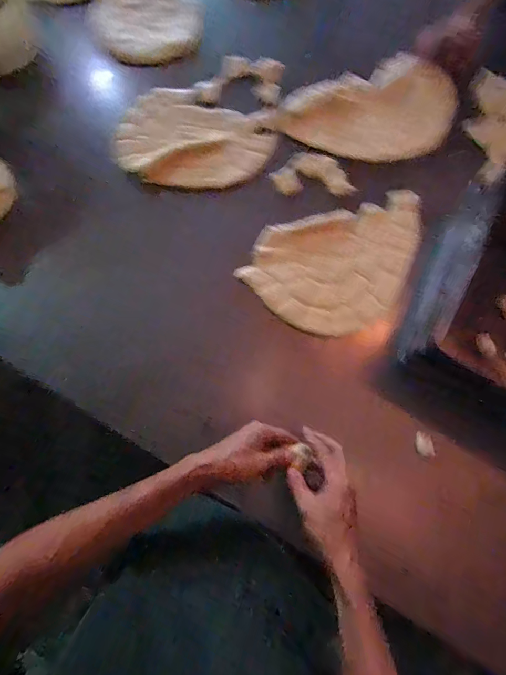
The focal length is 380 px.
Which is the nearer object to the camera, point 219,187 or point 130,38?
point 219,187

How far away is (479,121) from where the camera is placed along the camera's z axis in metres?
0.766

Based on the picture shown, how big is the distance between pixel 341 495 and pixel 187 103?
2.614 feet

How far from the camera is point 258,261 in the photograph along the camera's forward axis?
67.8 cm

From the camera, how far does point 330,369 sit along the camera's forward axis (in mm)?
682

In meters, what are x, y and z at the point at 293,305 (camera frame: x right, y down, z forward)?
(0.071, -0.056, 0.656)

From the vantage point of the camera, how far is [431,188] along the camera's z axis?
729 millimetres

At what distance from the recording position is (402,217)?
708mm

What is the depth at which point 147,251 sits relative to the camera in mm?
716

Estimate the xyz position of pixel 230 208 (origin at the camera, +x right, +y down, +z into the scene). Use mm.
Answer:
(-43, -250, 715)

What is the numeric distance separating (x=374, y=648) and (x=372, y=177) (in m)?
0.727

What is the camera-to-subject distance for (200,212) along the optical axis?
71.4 cm

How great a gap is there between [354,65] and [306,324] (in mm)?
853

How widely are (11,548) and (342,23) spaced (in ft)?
4.301

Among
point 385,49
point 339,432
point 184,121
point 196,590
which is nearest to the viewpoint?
point 196,590

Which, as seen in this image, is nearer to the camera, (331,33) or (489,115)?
(489,115)

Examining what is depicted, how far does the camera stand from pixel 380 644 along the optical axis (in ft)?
1.351

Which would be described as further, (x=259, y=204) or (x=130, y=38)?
(x=130, y=38)

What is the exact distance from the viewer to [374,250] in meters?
0.688

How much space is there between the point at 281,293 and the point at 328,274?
0.302 feet

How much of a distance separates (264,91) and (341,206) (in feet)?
1.025

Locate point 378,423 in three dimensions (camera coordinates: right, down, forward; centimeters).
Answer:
(20.7, 14.1, 64.5)

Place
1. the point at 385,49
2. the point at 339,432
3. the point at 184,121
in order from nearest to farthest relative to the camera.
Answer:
the point at 339,432 < the point at 184,121 < the point at 385,49
